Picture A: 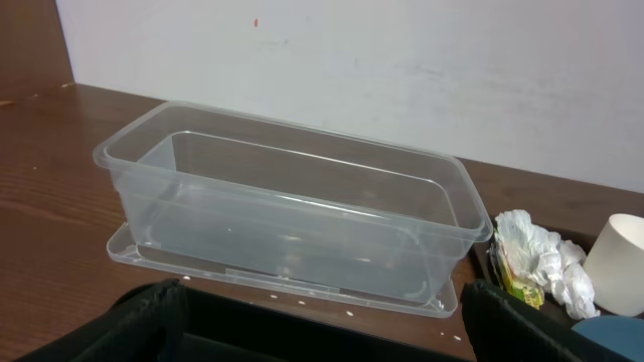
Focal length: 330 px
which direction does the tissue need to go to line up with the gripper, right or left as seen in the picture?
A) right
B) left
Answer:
B)
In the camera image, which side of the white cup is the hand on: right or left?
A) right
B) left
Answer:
B)
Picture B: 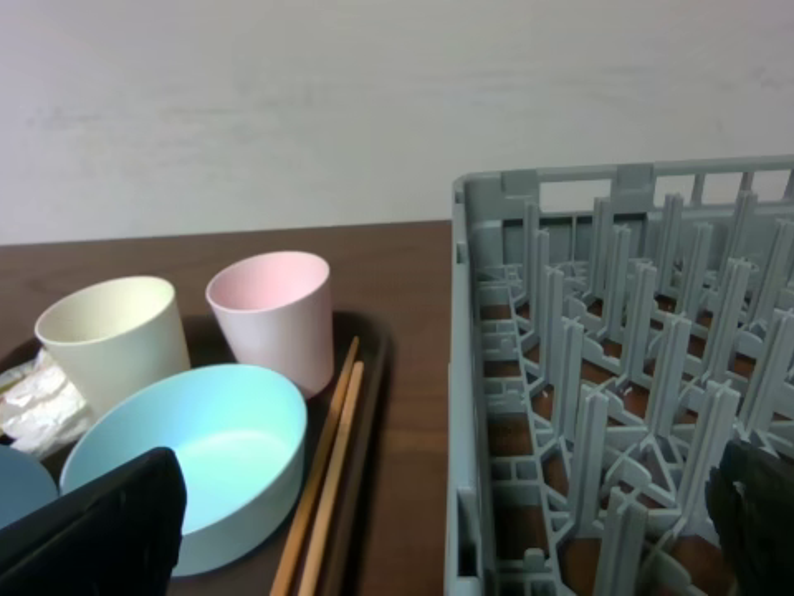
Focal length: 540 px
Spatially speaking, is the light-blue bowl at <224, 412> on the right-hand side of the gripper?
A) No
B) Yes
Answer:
A)
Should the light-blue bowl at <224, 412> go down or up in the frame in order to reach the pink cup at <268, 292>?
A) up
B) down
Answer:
A)
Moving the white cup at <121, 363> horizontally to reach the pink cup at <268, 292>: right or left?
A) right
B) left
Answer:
A)
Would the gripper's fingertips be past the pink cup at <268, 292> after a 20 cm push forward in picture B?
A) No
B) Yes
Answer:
A)
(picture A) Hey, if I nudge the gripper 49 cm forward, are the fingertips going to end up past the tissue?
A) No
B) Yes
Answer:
B)
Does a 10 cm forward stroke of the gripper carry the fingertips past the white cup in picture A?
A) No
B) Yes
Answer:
A)
